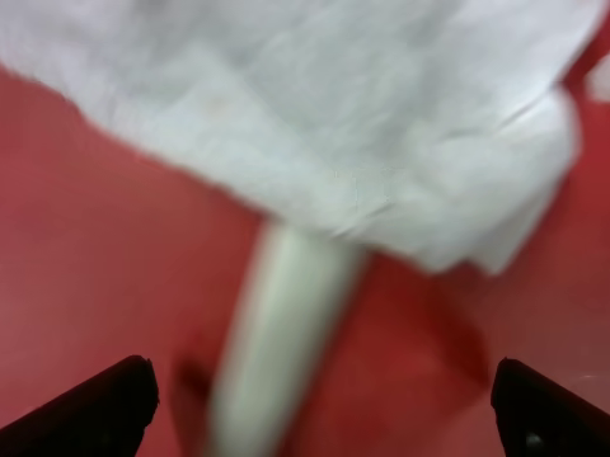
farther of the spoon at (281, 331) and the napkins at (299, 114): The spoon
